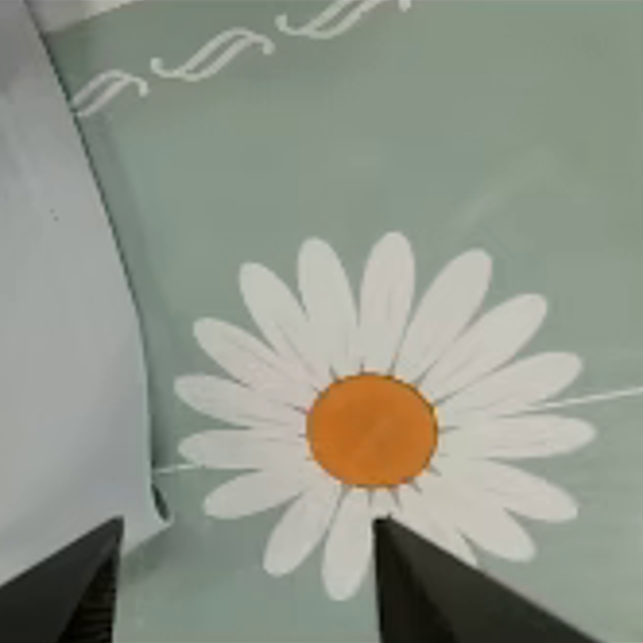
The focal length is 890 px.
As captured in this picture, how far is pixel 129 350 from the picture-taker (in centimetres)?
26.3

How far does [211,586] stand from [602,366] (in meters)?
0.140

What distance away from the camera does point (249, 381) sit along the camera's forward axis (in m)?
0.261

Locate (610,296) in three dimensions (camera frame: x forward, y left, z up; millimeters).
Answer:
(239, -74, 6)

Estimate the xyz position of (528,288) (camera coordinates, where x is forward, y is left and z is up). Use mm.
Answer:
(241, -54, 8)

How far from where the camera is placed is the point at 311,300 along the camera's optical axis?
0.820 feet

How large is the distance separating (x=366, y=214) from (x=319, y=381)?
5.0 centimetres

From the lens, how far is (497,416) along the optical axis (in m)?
0.254

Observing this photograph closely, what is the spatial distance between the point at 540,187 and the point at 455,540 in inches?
4.19

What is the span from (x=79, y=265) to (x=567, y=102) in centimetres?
13.9

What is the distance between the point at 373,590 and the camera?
0.278m

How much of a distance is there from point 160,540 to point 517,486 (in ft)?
0.371

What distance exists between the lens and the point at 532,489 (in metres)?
0.260

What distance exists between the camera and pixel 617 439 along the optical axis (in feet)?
0.825

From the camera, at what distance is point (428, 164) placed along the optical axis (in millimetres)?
235

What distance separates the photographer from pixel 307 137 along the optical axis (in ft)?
0.776

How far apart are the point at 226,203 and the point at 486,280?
0.073 m

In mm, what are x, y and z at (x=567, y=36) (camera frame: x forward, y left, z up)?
(222, -58, 67)
